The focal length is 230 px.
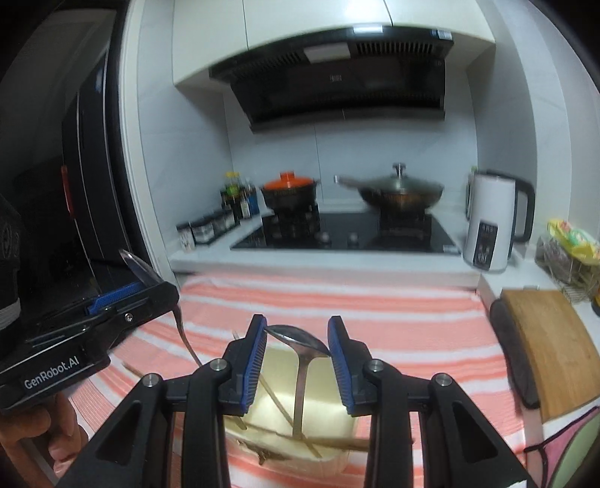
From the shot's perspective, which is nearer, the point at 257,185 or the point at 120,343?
the point at 120,343

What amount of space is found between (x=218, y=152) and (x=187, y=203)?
1.149 feet

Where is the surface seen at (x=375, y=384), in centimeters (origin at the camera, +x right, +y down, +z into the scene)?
(2.8, 4.4, 6.9)

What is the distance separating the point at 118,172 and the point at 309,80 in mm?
802

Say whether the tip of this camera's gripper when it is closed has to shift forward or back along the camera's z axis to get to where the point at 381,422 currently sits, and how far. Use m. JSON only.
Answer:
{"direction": "back", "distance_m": 0.079}

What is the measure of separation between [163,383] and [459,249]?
0.73 m

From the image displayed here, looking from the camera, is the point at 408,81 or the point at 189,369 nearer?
the point at 189,369

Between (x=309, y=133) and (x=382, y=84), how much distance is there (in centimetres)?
42.8

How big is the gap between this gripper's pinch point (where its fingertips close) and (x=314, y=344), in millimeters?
17

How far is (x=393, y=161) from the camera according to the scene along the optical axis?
913 mm

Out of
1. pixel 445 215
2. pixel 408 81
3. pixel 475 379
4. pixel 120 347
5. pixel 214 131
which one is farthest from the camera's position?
pixel 214 131

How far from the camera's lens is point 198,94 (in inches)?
32.49

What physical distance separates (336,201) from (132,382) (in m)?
1.07

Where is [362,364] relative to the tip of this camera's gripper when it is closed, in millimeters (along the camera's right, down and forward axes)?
(24, 3, -50)

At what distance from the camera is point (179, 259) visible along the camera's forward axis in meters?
0.78

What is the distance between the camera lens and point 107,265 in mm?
970

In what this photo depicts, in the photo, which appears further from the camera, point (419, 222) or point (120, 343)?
point (419, 222)

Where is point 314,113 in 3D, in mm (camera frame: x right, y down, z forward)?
(80, -622, 844)

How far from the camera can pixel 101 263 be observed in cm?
100.8

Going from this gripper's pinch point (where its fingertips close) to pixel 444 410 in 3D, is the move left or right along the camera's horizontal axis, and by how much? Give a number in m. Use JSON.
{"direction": "right", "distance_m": 0.045}

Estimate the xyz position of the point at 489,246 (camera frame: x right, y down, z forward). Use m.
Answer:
(0.473, -0.031, 0.418)

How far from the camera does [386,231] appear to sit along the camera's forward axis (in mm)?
750

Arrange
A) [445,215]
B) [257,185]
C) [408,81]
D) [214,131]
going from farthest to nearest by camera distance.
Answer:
[257,185], [214,131], [445,215], [408,81]

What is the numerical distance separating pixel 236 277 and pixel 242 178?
71.2cm

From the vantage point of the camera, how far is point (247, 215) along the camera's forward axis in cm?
113.5

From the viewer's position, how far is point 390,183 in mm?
662

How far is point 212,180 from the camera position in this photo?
1.02m
